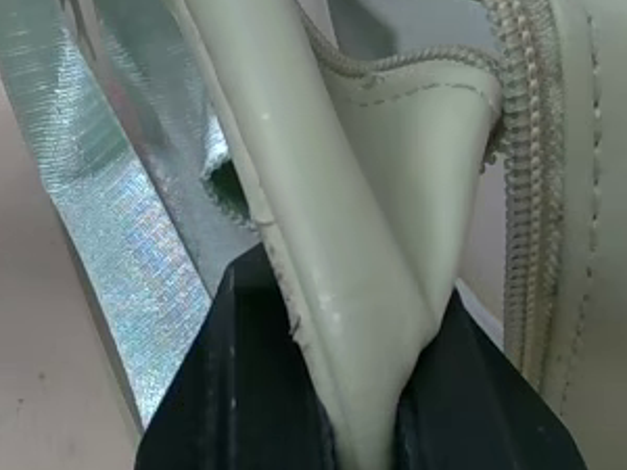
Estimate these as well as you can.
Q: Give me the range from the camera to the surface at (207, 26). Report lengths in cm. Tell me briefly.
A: Approximately 7.9 centimetres.
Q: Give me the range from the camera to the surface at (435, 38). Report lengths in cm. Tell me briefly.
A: Approximately 9.2 centimetres.
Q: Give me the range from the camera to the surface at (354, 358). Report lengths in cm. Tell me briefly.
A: Approximately 6.5 centimetres.
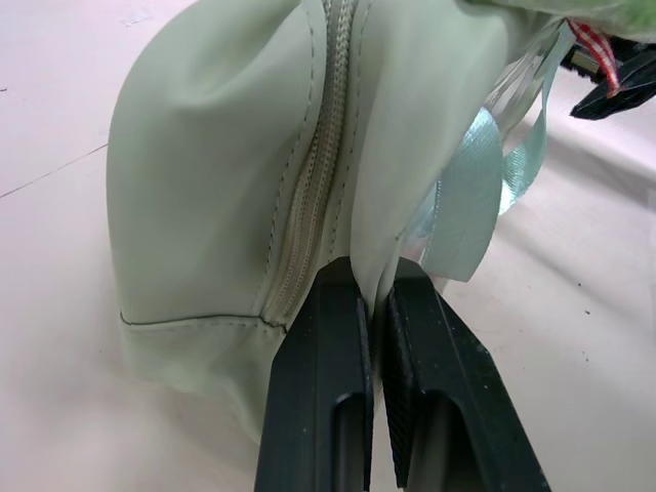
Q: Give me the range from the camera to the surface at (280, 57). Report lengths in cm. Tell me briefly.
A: Approximately 7.6 centimetres.
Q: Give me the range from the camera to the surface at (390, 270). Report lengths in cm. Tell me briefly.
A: Approximately 7.2 centimetres.
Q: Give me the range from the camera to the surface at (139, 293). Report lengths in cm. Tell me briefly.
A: Approximately 10.0 centimetres.
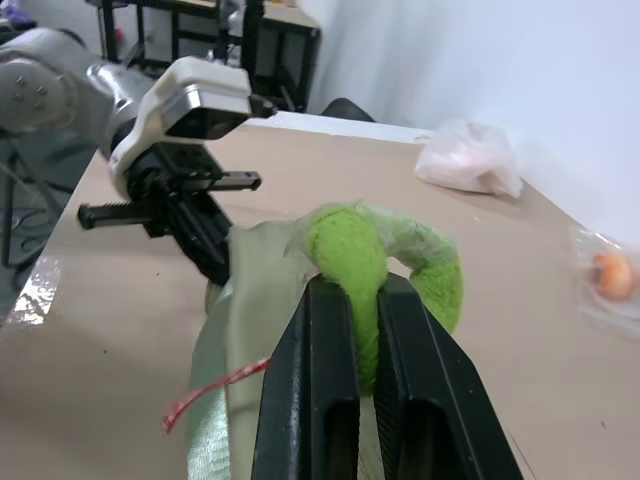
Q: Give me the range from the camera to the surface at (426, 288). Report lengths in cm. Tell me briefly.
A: Approximately 10.9 centimetres.
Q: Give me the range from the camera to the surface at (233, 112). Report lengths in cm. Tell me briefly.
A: Approximately 21.7 centimetres.
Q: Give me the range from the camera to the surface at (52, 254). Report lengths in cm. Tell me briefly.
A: Approximately 37.0 centimetres.
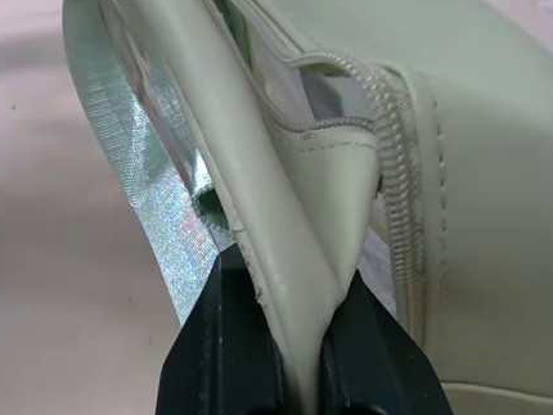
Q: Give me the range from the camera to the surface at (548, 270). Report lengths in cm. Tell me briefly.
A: Approximately 9.8 centimetres.
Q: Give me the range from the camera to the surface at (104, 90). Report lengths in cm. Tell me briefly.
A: Approximately 16.5 centimetres.
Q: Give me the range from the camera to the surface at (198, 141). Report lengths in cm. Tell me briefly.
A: Approximately 7.9 centimetres.
